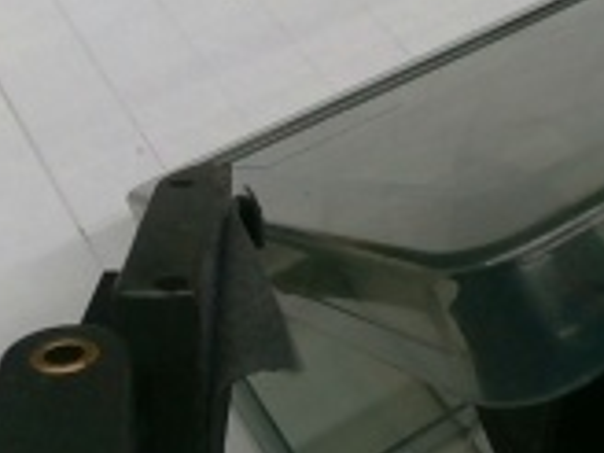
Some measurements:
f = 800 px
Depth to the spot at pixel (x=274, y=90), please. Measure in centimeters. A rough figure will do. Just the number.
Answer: 25
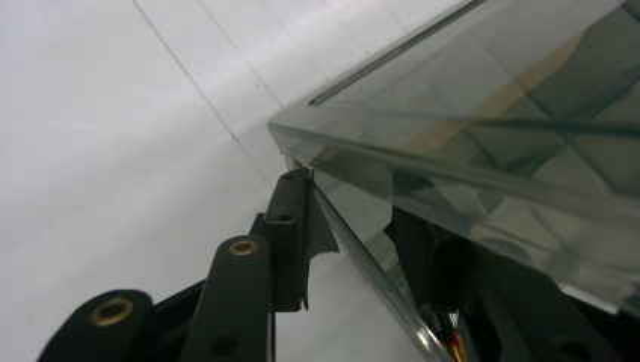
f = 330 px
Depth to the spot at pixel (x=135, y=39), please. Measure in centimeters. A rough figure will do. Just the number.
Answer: 17
